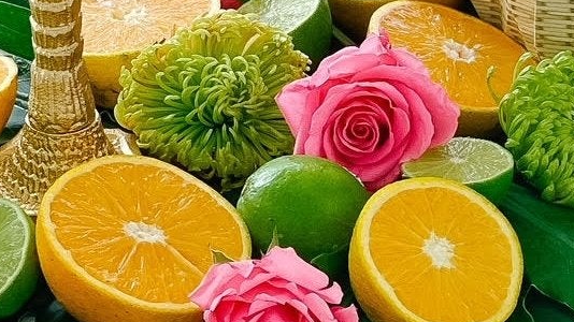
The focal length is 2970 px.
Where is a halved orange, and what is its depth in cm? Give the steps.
Position in the image: (133, 245)
Opposite edges: (38, 239), (250, 251)
Size in the image = sqrt((250 - 38)^2 + (251 - 239)^2) = 212 px
Physical size ≈ 8.3 cm
Depth = focal length * physical size / size in the image = 2970 * 8.3 / 212 = 116.3 cm
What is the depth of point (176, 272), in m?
1.151
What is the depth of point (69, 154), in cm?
119.6
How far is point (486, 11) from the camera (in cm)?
129.2
